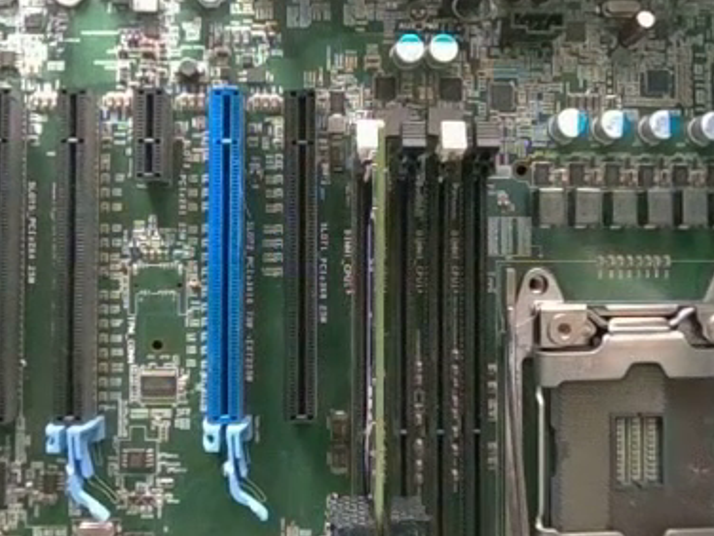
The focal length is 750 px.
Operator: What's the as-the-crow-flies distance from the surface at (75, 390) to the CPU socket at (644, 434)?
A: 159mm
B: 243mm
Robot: A
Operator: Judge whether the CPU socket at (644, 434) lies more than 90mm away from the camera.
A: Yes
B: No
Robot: A
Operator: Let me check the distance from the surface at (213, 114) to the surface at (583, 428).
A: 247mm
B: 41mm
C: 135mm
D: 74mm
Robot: C
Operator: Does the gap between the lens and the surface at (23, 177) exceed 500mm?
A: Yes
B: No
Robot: B
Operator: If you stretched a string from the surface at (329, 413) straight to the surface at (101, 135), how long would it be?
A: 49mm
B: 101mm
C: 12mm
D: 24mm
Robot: B
